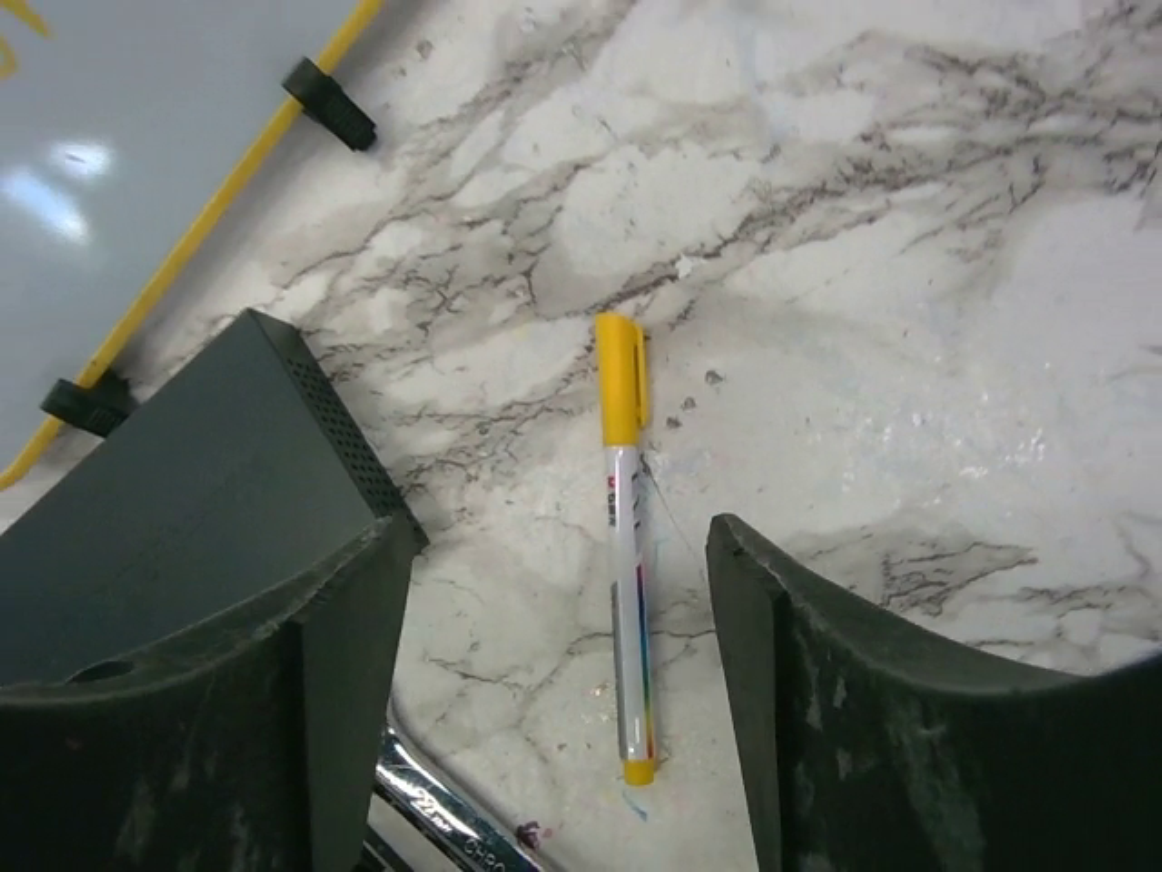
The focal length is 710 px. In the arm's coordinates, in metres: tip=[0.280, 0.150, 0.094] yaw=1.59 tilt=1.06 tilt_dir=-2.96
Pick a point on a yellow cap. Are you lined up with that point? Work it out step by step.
Yellow cap: at (620, 336)
Where the gripper would land if it went straight down: (635, 542)
Error right in the picture: about -0.002 m
Error up in the picture: about 0.063 m
Picture right, in the arm's axes = (cos(yaw), sin(yaw)) = (cos(1.59), sin(1.59)) = (-0.019, 1.000)
Picture up, in the arm's axes = (-sin(yaw), cos(yaw)) = (-1.000, -0.019)
Move = error right * picture right + error up * picture up = -0.002 * (-0.019, 1.000) + 0.063 * (-1.000, -0.019) = (-0.063, -0.003) m
Target = tip + move = (0.280, 0.150) + (-0.063, -0.003) = (0.217, 0.147) m
Length of the move = sqrt((-0.063)^2 + (-0.003)^2) = 0.063 m
Lined up (within 0.02 m)? 0.063 >= 0.02, so no
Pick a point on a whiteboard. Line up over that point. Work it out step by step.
Whiteboard: at (135, 100)
Where the gripper would land if it went straight down: (635, 542)
Error right in the picture: about -0.144 m
Error up in the picture: about 0.141 m
Picture right, in the arm's axes = (cos(yaw), sin(yaw)) = (cos(1.59), sin(1.59)) = (-0.019, 1.000)
Picture up, in the arm's axes = (-sin(yaw), cos(yaw)) = (-1.000, -0.019)
Move = error right * picture right + error up * picture up = -0.144 * (-0.019, 1.000) + 0.141 * (-1.000, -0.019) = (-0.138, -0.147) m
Target = tip + move = (0.280, 0.150) + (-0.138, -0.147) = (0.142, 0.003) m
Length of the move = sqrt((-0.138)^2 + (-0.147)^2) = 0.202 m
Already lined up (within 0.02 m)? 0.202 >= 0.02, so no
